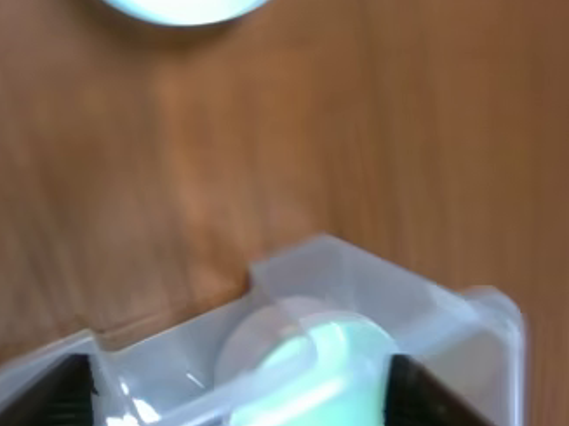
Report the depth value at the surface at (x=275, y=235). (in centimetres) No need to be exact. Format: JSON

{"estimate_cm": 36}

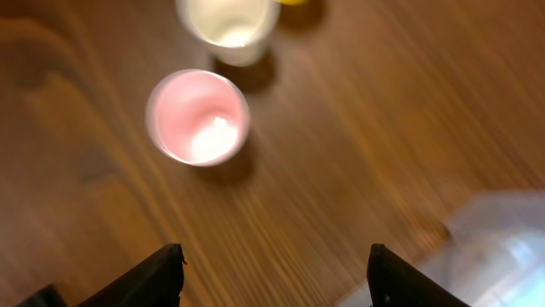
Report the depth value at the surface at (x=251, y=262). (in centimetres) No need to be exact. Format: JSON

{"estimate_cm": 32}

